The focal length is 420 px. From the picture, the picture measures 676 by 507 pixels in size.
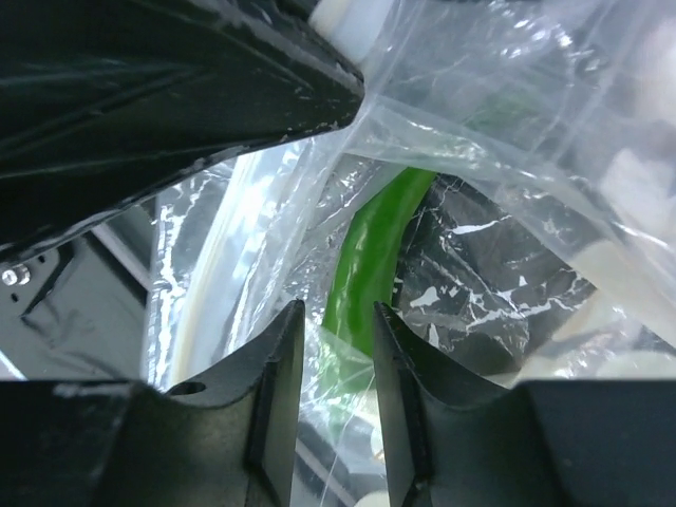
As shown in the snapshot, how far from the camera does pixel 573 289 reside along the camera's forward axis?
174 mm

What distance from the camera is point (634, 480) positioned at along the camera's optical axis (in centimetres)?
2.9

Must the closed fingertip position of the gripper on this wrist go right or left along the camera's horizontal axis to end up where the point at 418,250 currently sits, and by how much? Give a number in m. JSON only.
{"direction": "right", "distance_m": 0.036}

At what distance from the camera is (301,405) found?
20.2 centimetres

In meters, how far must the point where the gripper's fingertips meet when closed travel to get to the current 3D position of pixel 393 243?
0.04

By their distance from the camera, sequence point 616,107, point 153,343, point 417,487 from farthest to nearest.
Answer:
1. point 153,343
2. point 616,107
3. point 417,487

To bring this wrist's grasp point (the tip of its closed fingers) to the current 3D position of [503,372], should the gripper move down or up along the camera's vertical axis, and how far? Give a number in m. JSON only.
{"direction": "down", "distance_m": 0.034}

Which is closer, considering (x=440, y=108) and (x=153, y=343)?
(x=440, y=108)

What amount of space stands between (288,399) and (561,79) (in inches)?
5.85

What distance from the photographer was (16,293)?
0.843 feet

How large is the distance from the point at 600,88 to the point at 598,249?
0.06m

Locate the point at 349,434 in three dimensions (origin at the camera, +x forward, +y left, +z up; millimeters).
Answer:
(202, -3, -87)

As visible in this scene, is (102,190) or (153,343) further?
(153,343)

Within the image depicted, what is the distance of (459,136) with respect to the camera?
16.3cm

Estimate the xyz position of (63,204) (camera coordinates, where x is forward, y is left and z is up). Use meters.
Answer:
(0.069, 0.047, 0.009)

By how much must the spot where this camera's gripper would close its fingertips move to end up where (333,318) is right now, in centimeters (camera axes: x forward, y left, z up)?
(3.1, 0.2, -0.7)

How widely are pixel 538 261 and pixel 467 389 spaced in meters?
0.12

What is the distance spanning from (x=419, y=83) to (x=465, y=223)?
6.0 centimetres

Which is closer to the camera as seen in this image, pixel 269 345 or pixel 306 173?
pixel 269 345

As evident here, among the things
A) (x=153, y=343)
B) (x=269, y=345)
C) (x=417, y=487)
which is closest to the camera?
(x=417, y=487)

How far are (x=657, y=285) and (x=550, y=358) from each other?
51 millimetres

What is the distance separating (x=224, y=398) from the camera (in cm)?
6.7

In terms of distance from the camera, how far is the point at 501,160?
6.44 inches

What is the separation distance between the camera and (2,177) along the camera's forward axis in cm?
6.3

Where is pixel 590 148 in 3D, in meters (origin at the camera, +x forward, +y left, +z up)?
(0.157, -0.095, 0.042)

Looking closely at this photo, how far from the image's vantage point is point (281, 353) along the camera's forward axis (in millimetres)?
97
